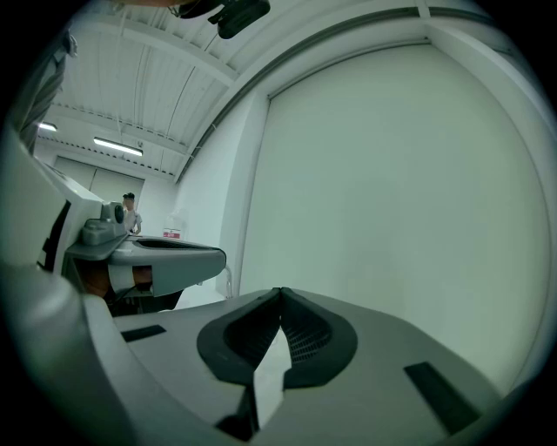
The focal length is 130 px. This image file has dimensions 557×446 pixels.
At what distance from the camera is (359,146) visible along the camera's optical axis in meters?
0.45

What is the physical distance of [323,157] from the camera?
0.56 m

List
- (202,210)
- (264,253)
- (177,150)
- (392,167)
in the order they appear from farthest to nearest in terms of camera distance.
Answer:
(177,150) → (202,210) → (264,253) → (392,167)

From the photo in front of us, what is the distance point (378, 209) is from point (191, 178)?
234.5 cm

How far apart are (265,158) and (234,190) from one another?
1.018 ft

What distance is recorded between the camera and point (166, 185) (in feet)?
11.12

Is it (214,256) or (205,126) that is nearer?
(214,256)

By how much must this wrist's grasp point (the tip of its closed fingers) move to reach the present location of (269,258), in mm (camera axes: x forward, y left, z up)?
(538, 44, -130)

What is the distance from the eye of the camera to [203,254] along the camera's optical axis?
11.1cm

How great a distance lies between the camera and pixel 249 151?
869mm

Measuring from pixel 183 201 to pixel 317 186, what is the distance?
2307 mm

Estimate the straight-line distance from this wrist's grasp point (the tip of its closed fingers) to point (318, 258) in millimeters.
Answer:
422

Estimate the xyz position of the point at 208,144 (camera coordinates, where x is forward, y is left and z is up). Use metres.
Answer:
(1.599, 1.024, 1.118)

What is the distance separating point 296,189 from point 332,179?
0.18 metres

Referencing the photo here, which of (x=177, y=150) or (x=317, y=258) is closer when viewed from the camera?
(x=317, y=258)

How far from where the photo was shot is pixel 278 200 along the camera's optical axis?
0.68 meters

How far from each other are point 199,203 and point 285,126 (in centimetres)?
99.1

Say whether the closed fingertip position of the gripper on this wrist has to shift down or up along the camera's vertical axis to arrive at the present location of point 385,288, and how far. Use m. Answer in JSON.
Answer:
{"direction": "down", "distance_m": 0.156}

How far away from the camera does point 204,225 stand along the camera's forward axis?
0.91m

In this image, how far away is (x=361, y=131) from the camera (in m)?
0.45

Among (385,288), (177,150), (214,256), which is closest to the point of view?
(214,256)

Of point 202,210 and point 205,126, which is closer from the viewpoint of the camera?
point 202,210

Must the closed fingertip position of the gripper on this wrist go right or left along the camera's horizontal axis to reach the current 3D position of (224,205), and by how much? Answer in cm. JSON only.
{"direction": "left", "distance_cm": 31.3}

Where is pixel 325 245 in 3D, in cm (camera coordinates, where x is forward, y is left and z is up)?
(47.9, -17.5, -8.9)

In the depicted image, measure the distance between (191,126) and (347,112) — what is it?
246.1 cm

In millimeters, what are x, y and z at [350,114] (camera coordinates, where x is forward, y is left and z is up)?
(496, -348, 529)

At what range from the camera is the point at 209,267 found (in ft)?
0.38
